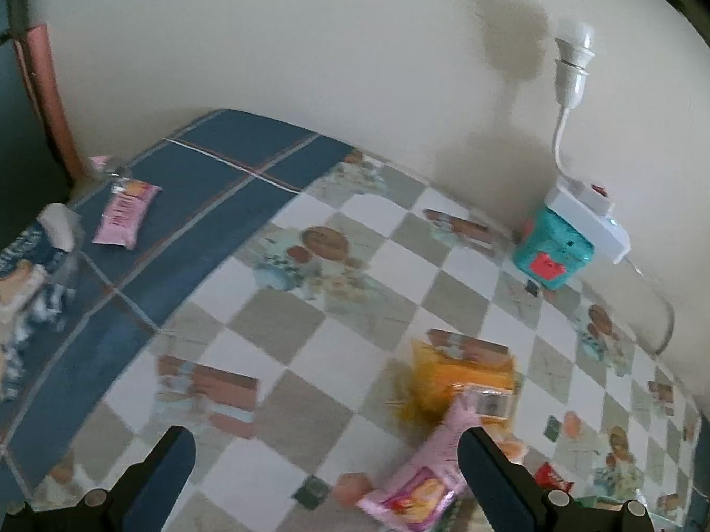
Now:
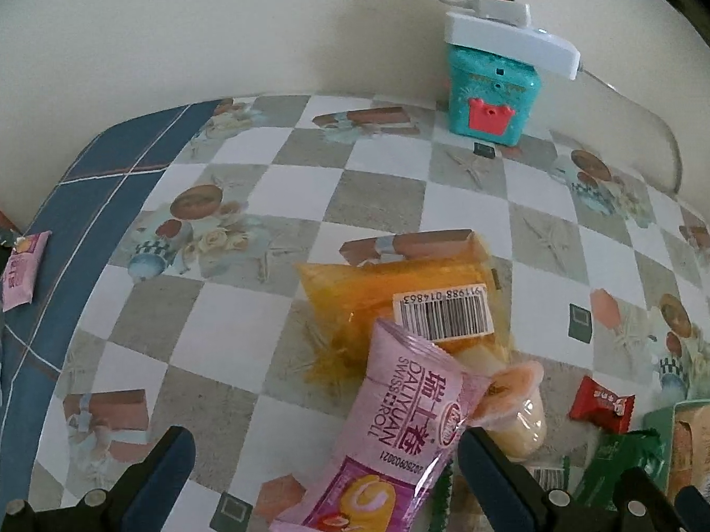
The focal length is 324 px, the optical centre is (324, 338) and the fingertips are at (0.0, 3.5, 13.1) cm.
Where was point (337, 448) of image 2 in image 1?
[415, 460]
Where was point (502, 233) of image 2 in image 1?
[525, 355]
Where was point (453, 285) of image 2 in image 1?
[498, 387]
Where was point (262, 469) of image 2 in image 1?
[344, 464]
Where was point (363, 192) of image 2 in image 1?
[450, 293]
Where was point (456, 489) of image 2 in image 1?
[462, 503]
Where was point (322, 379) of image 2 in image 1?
[399, 415]
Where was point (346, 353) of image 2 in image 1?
[422, 404]
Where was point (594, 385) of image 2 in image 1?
[550, 468]
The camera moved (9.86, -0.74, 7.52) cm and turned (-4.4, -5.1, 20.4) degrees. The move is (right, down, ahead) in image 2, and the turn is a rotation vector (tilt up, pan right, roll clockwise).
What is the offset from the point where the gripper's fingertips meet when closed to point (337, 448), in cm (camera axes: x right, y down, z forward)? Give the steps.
In image 1: (415, 460)
Lens distortion: too large to triangulate
Depth by eye ~ 12.9 cm
Right of the camera ~ 0.5 cm
Down from the camera ~ 4.6 cm
From the fingertips = (right, down, depth) - fingertips = (0.5, 4.6, 12.9) - (0.0, 3.5, 13.1) = (0.5, 1.1, -0.2) cm
Between the fingers? maybe
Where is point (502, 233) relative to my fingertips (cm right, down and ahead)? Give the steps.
In image 1: (525, 355)
Lens distortion: too large to triangulate
Depth by eye ~ 19.5 cm
Right of the camera ~ 12.6 cm
Down from the camera ~ -7.5 cm
From the fingertips = (right, down, depth) - fingertips = (12.6, -7.5, 19.5) - (0.0, 3.5, 13.1) = (12.6, -11.0, 6.4) cm
Between the fingers? no
